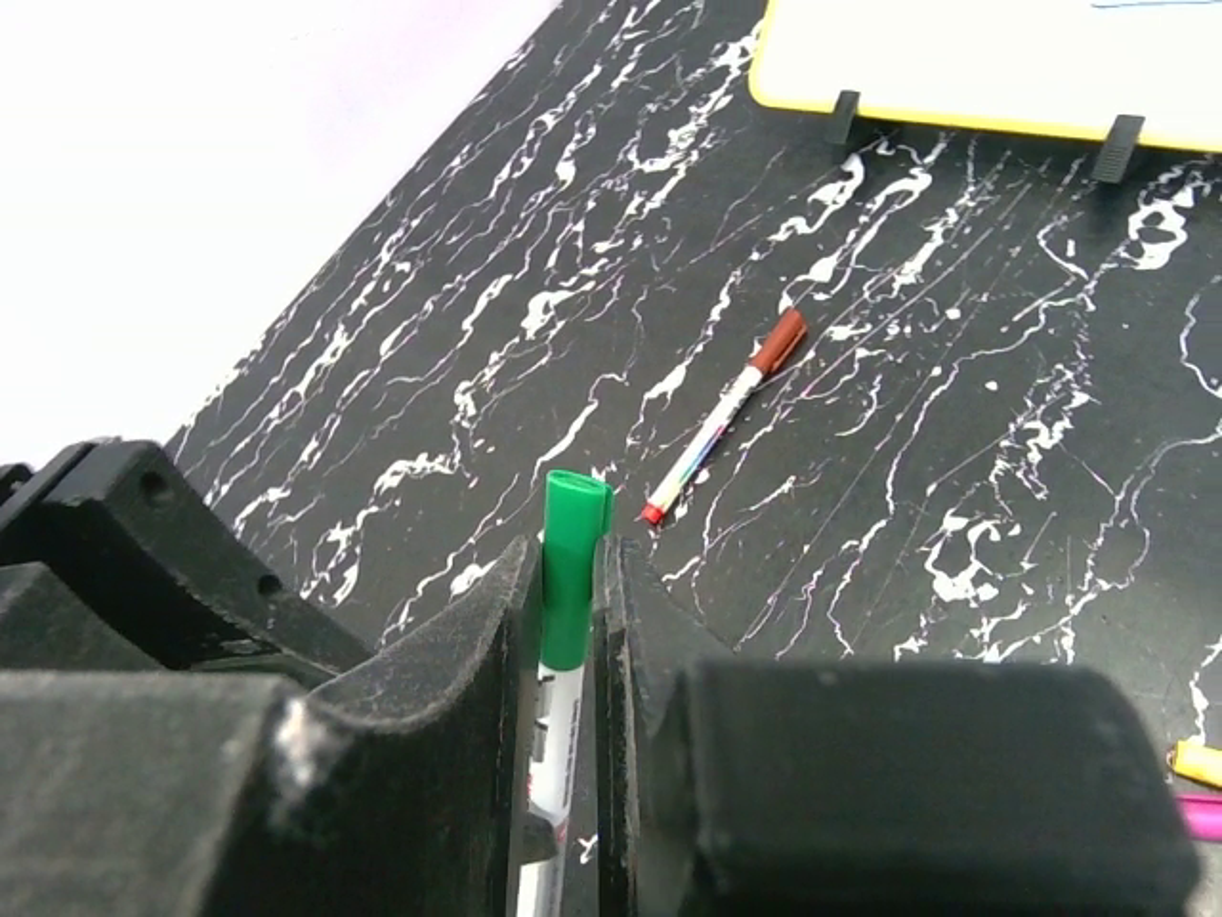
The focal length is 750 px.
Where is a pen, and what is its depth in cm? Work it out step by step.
Position in the image: (778, 344)
Edges: (648, 520), (800, 316)
Size in pixels = √((800 − 648)² + (520 − 316)²) = 254 px
Actual size ≈ 13.9 cm
Distance = focal length × actual size / size in pixels = 750 × 13.9 / 254 = 41.0 cm
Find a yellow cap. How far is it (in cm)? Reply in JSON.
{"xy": [1190, 765], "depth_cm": 25.3}
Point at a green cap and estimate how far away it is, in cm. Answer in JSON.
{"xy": [579, 505], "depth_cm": 13.9}
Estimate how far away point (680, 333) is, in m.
0.452
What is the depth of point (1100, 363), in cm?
34.1
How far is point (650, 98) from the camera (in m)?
0.581
